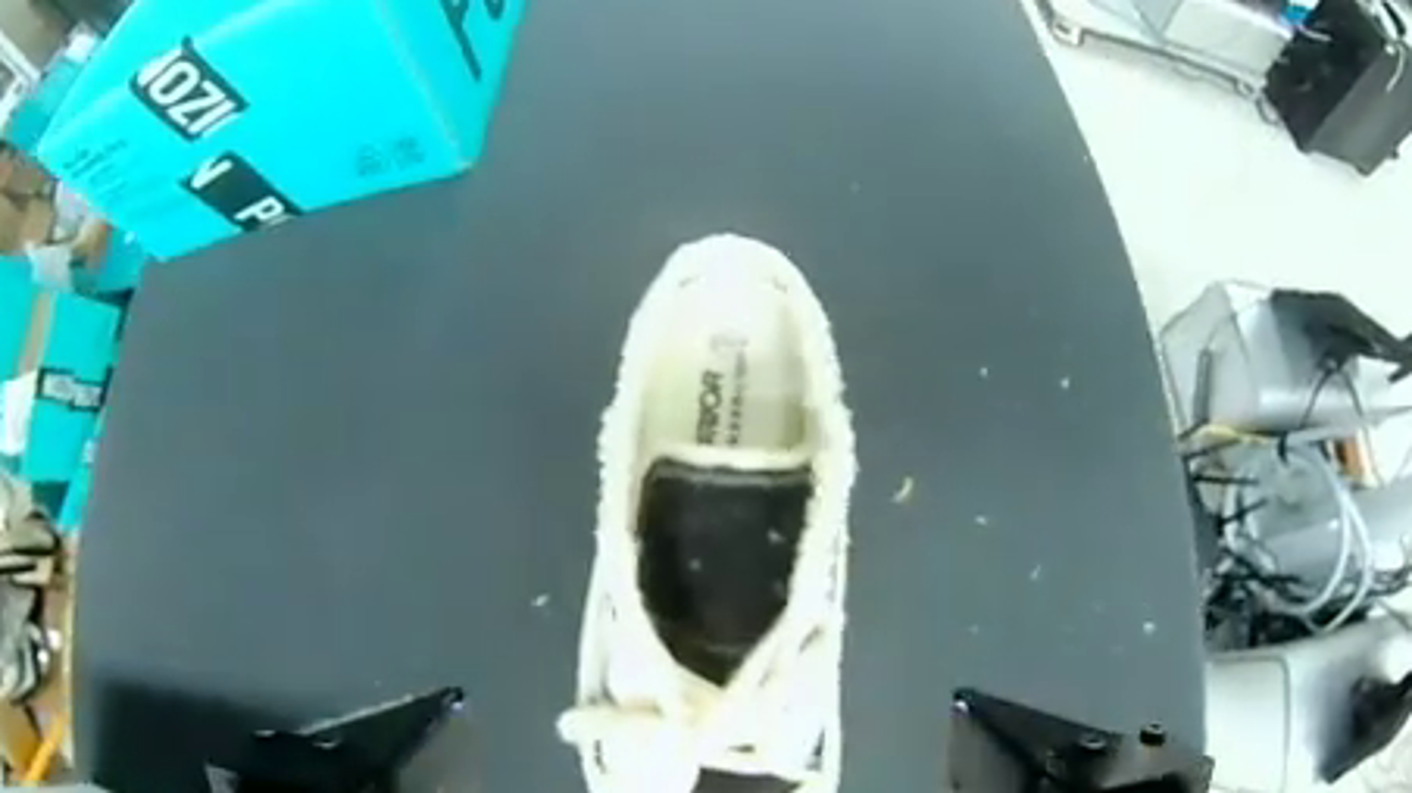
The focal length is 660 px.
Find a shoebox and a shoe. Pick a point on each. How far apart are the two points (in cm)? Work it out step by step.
Shoebox: at (307, 64), depth ≈ 23.3 cm
Shoe: at (704, 722), depth ≈ 18.3 cm
Difference across the image ≈ 33.6 cm
Depth difference = 23.3 - 18.3 = 5.0 cm
Distance = √(difference across the image² + depth difference²) = √(33.6² + 5.0²) = 34.0 cm
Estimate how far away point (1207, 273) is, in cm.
110.6
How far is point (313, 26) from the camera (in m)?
0.213
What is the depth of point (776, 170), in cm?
32.8
